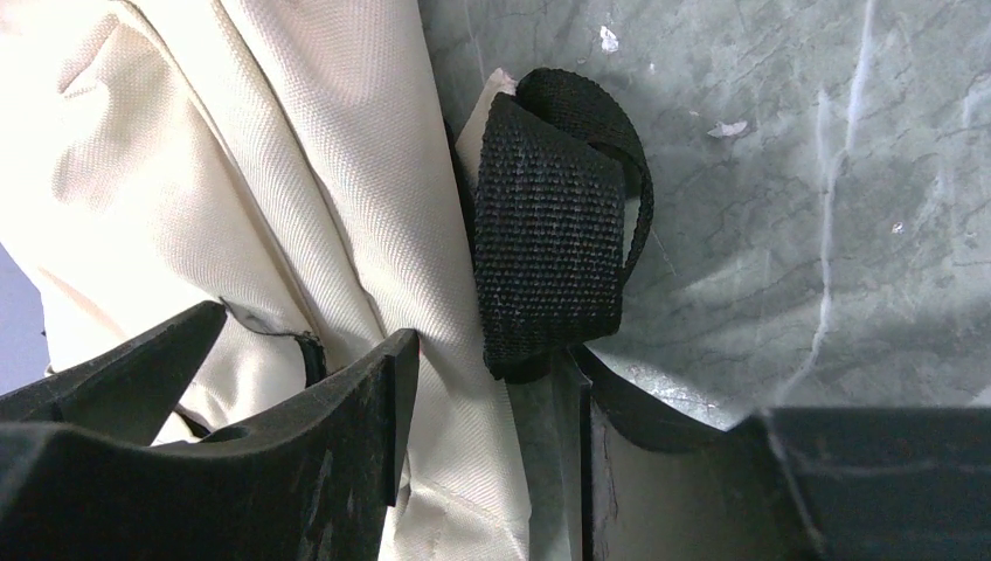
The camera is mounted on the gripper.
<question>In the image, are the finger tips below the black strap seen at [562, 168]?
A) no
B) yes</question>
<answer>B) yes</answer>
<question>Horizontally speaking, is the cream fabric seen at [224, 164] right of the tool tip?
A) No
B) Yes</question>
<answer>A) No</answer>
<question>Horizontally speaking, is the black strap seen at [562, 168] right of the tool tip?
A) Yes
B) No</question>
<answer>A) Yes</answer>
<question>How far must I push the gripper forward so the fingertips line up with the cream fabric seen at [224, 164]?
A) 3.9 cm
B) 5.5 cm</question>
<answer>A) 3.9 cm</answer>
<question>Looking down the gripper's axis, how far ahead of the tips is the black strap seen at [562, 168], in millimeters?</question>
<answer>5 mm</answer>
